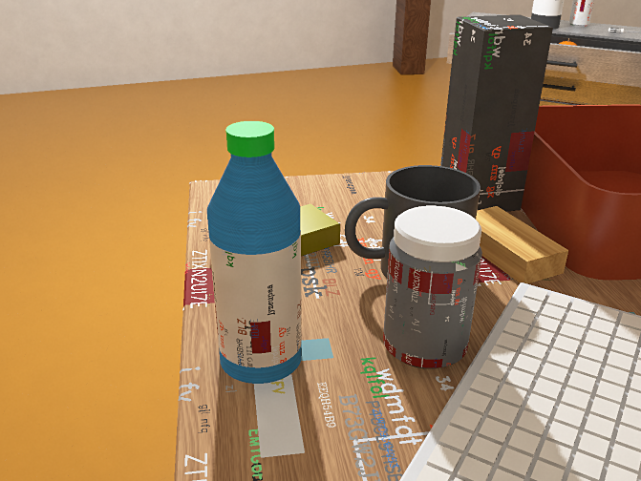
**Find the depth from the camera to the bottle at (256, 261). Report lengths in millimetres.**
I'd say 428 millimetres.

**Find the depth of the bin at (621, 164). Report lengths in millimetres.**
I'd say 818 millimetres.

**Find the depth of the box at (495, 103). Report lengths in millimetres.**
I'd say 660 millimetres.

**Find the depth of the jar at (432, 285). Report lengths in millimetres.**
I'd say 452 millimetres.

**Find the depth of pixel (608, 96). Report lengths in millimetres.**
I'd say 2026 millimetres.

